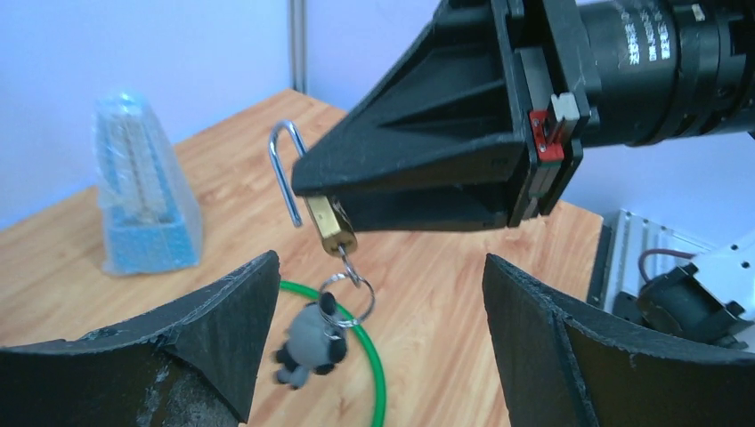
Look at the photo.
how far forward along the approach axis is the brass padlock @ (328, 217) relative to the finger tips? That'd be 7 mm.
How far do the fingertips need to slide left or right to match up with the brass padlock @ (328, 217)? Maybe 19 mm to the left.
